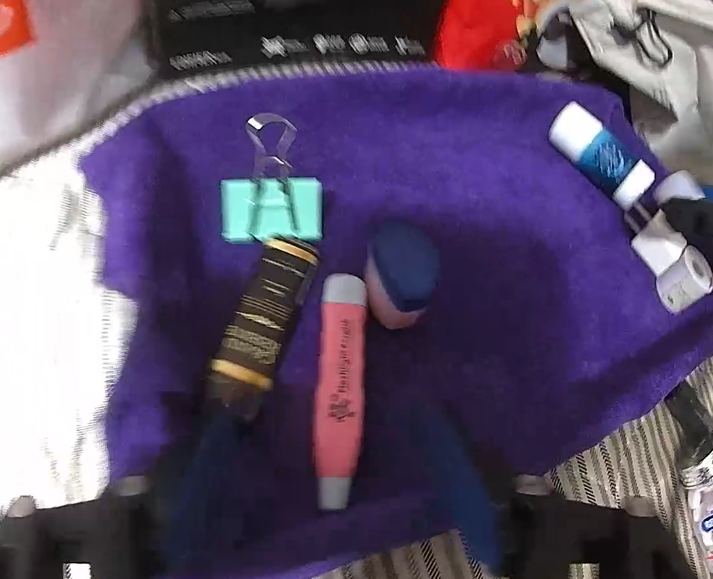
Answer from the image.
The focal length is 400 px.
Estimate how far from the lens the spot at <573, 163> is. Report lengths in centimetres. Roughly 23.9 centimetres from the viewpoint.
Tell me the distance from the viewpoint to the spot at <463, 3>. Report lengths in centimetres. Somewhere near 23.7 centimetres.
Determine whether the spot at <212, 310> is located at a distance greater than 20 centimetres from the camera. No
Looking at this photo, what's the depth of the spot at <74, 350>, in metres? Somewhere near 0.142 metres.
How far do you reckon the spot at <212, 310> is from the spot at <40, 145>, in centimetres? Roughly 17.8 centimetres in a straight line.
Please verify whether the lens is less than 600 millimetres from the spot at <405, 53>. Yes
